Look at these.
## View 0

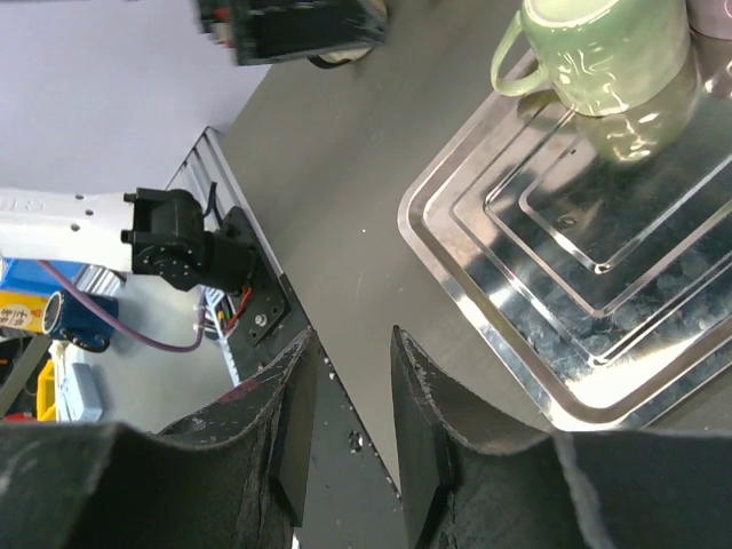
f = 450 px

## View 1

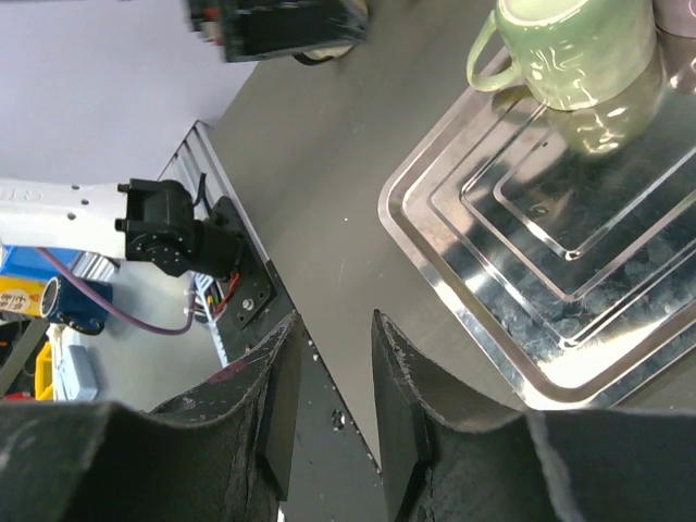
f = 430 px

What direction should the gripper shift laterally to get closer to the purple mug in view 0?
right
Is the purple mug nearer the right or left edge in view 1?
right
